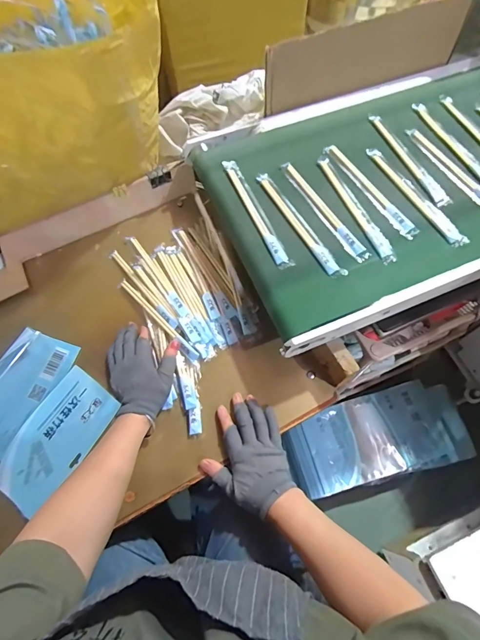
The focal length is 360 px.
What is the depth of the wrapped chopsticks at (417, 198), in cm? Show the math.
Opposite edges: (371, 149), (463, 246)
Real span ≈ 21.5 cm
Span in the image = √((463 - 371)² + (246 - 149)²) = 134 px
Depth = focal length · real span / span in the image = 360 · 21.5 / 134 = 57.8 cm
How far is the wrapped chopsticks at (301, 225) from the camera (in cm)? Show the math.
Opposite edges: (257, 176), (338, 275)
Real span ≈ 19.9 cm
Span in the image = √((338 - 257)² + (275 - 176)²) = 128 px
Depth = focal length · real span / span in the image = 360 · 19.9 / 128 = 56.0 cm
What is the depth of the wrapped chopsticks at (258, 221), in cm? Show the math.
Opposite edges: (225, 160), (286, 267)
Real span ≈ 19.4 cm
Span in the image = √((286 - 225)² + (267 - 160)²) = 123 px
Depth = focal length · real span / span in the image = 360 · 19.4 / 123 = 56.8 cm
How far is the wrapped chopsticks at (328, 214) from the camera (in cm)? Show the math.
Opposite edges: (280, 166), (365, 260)
Real span ≈ 20.1 cm
Span in the image = √((365 - 280)² + (260 - 166)²) = 127 px
Depth = focal length · real span / span in the image = 360 · 20.1 / 127 = 57.0 cm
